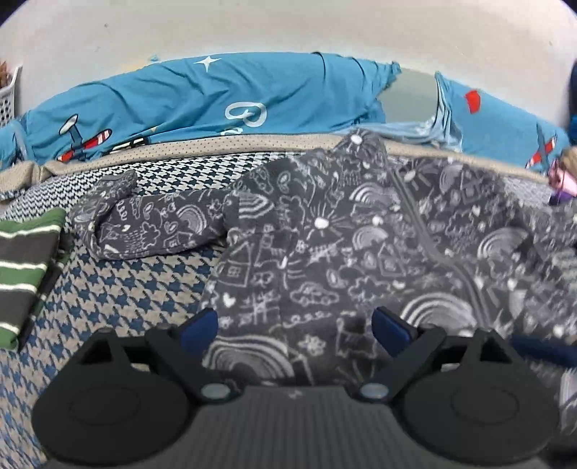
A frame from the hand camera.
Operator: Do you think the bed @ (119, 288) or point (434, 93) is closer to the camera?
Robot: bed @ (119, 288)
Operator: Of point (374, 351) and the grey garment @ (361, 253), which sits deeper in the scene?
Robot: grey garment @ (361, 253)
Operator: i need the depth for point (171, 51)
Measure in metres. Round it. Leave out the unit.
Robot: 0.41
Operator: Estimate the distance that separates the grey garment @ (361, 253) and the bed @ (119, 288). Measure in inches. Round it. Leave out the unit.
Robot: 9
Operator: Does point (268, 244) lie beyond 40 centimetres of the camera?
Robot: no
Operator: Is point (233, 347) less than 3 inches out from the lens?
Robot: no
